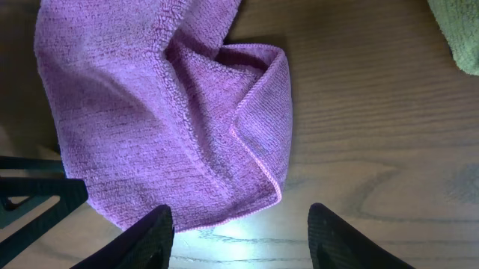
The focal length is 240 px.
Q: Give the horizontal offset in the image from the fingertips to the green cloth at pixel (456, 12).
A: 157 millimetres right
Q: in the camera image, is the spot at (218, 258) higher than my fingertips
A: no
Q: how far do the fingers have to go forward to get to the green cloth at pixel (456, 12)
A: 124 millimetres
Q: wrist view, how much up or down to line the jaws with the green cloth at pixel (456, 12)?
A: 78 millimetres up
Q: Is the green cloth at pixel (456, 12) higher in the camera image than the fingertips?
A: yes
